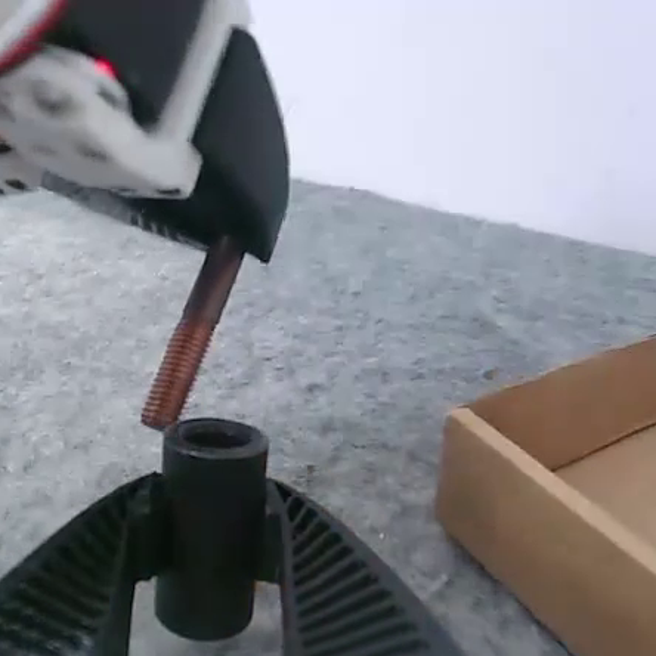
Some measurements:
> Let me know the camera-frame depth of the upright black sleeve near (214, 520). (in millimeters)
About 114 millimeters.
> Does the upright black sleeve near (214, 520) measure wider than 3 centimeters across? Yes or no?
No.
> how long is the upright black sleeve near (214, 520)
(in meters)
About 0.040 meters.
